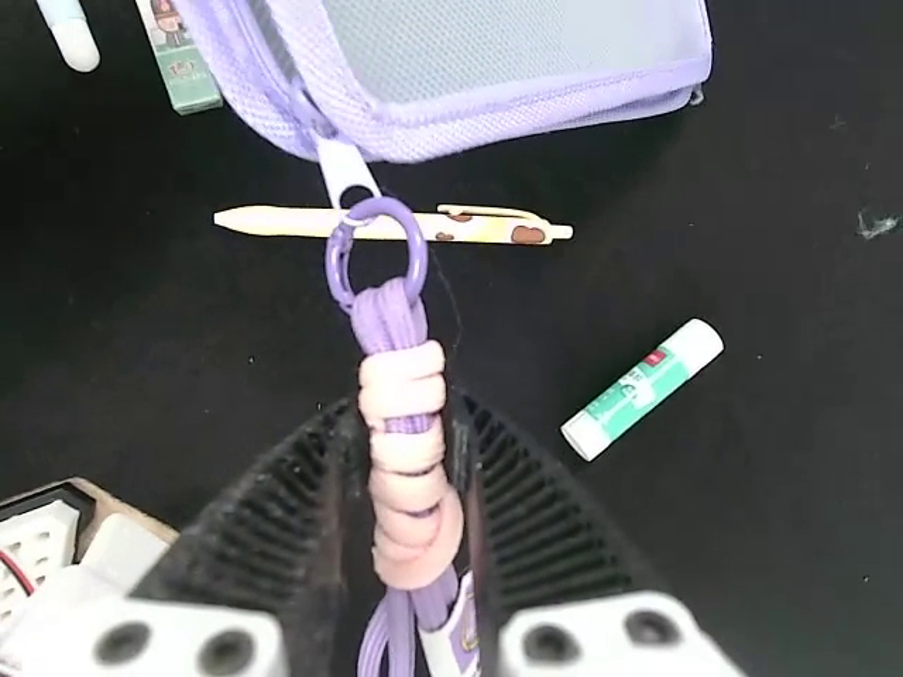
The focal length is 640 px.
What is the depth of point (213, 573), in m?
0.086
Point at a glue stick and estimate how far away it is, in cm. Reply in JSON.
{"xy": [644, 387], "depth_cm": 30.0}
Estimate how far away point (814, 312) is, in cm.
33.4
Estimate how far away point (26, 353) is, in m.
0.235
